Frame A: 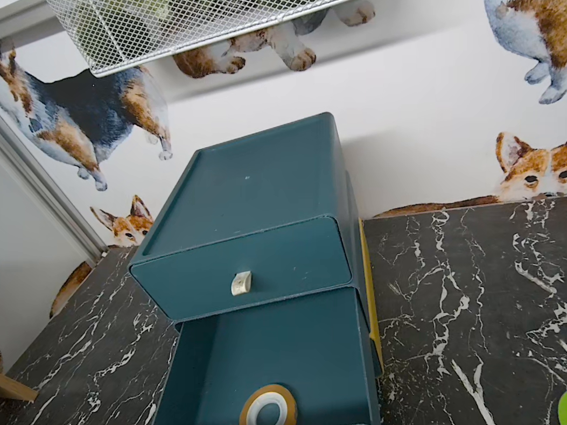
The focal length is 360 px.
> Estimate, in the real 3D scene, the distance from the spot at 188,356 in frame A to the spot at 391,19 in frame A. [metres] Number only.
0.467
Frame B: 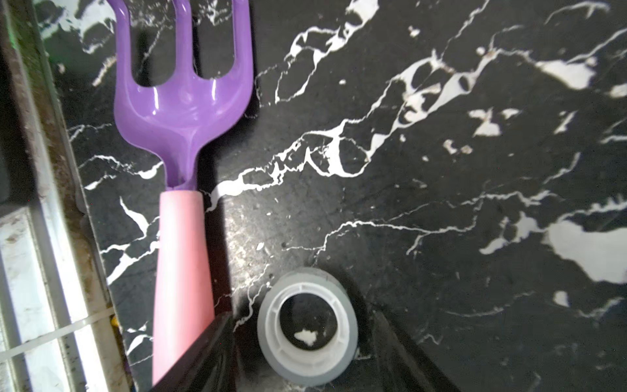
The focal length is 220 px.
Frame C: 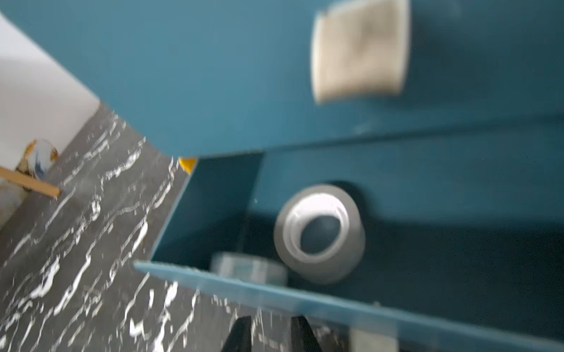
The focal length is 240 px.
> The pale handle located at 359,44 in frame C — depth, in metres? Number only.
0.040
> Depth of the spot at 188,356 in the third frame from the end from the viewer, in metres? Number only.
0.409
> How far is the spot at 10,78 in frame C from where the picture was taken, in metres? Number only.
0.419
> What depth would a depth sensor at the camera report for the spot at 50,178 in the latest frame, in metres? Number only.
0.376
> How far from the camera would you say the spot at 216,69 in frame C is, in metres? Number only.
0.064
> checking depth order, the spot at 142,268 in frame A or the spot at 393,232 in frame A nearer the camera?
spot at 142,268 in frame A
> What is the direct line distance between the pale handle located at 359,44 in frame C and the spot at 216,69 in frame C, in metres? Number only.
0.038
